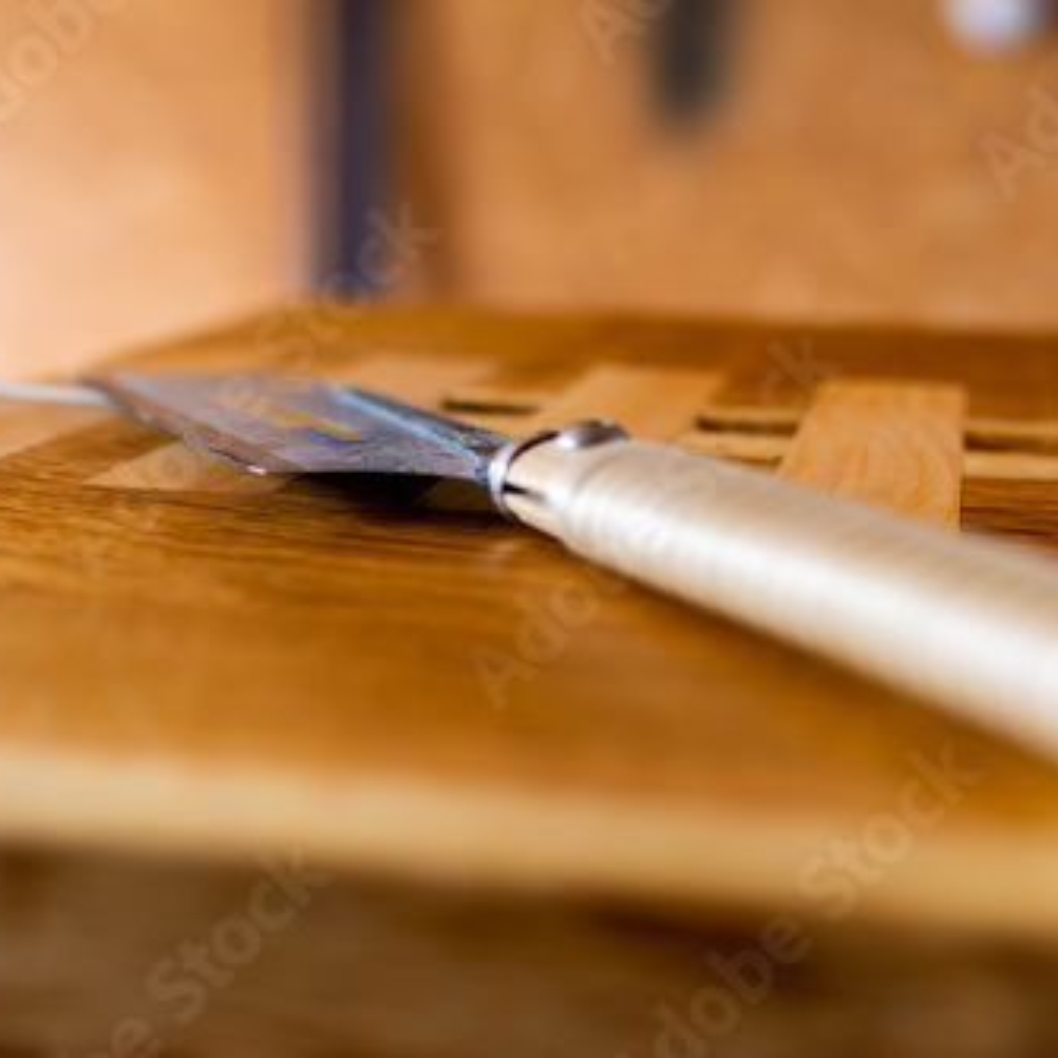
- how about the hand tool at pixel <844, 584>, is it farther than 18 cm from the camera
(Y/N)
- Y
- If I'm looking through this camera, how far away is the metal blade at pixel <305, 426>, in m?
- 0.585 m
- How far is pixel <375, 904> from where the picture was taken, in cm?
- 41.5 cm
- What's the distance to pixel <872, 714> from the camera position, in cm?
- 43.5 cm
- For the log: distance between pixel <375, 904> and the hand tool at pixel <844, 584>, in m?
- 0.102 m
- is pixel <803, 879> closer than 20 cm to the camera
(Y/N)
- N
